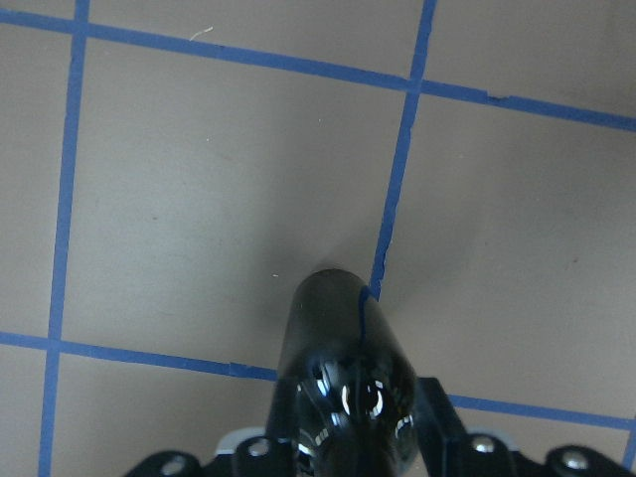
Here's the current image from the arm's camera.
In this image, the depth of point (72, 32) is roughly 324 millimeters.
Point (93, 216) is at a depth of 346 millimeters.
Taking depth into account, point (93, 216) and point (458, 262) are 280 millimeters apart.
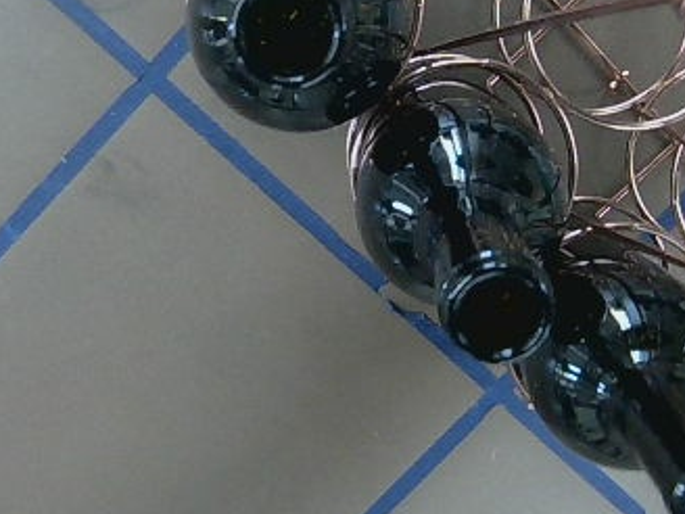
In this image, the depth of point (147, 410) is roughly 505 millimeters.
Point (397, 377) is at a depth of 505 millimeters.
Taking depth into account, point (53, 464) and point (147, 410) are 57 millimeters apart.
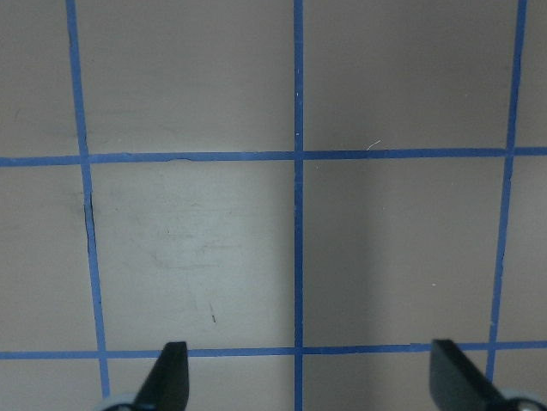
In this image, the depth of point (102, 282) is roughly 471 millimeters.
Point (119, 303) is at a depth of 476 millimeters.
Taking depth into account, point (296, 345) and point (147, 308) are 186 millimeters apart.
